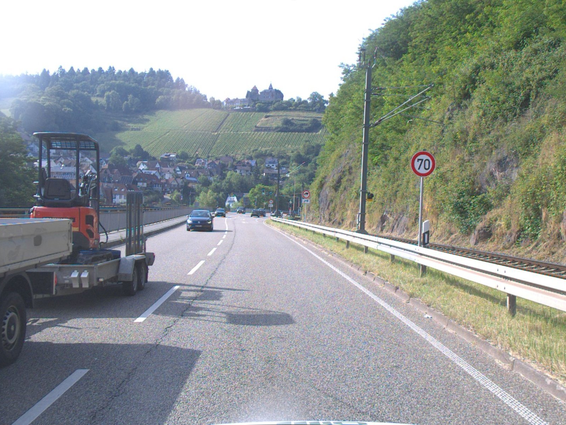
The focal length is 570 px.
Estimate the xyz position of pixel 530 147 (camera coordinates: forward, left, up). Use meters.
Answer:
(28.66, -12.48, 3.12)

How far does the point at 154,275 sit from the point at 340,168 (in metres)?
60.0

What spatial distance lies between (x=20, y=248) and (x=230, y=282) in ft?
22.6

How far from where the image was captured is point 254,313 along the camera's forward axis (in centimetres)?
851

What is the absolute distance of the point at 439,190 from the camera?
3769 cm

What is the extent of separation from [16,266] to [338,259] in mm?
13336

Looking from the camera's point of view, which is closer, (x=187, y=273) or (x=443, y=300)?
(x=443, y=300)

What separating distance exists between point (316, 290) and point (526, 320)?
5.04 meters

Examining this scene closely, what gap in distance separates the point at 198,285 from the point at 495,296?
227 inches

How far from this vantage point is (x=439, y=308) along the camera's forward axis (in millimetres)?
8251

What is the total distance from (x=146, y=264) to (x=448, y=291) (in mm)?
5723

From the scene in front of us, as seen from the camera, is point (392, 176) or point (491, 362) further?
point (392, 176)

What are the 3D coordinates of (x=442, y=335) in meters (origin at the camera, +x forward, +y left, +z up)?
(7.06, -1.97, -1.45)

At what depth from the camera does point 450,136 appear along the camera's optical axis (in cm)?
3743

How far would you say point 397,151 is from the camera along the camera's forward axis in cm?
4997

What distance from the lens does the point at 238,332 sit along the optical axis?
7237 millimetres

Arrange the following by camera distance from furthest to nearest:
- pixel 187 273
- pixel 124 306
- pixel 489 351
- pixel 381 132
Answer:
pixel 381 132 → pixel 187 273 → pixel 124 306 → pixel 489 351

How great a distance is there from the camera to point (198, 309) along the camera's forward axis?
28.9 ft

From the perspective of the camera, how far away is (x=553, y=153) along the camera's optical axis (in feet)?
76.6

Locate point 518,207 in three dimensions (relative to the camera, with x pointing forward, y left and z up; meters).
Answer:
(27.62, -11.44, 0.23)

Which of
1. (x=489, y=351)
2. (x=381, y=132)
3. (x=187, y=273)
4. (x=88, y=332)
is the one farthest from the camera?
(x=381, y=132)

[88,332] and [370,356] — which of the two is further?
[88,332]

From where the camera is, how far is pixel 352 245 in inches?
853
